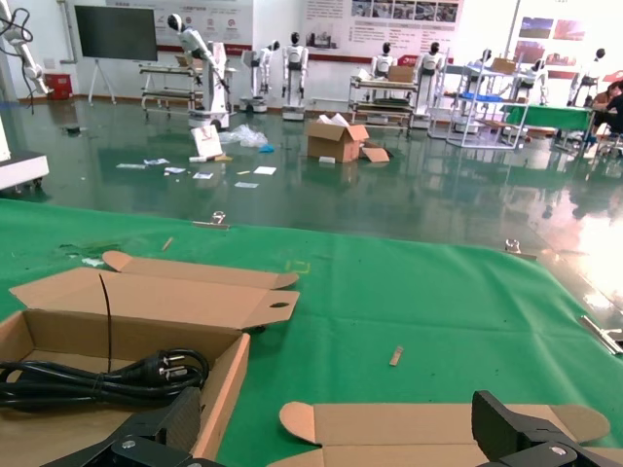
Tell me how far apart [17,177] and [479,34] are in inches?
213.91

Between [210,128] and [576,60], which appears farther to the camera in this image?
[576,60]

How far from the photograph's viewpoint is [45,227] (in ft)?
2.304

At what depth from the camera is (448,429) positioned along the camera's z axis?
1.161 ft

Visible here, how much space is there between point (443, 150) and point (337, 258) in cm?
446.6

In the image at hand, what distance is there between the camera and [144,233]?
714mm

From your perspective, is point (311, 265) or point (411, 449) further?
point (311, 265)

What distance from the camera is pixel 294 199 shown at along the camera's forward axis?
311.6cm

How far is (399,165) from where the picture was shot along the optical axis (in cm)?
407.5

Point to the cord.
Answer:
[98,380]

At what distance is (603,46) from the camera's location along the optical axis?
481.9 cm

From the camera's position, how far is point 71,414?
345mm

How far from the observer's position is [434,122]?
17.523ft

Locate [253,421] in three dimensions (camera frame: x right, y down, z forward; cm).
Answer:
(-5.6, 17.3, 35.2)

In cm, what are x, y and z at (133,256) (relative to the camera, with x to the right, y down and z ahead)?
(-29.9, 3.4, 63.2)

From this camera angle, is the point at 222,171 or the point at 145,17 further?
the point at 145,17

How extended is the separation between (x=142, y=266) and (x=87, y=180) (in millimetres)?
3108

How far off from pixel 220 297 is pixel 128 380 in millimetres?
159
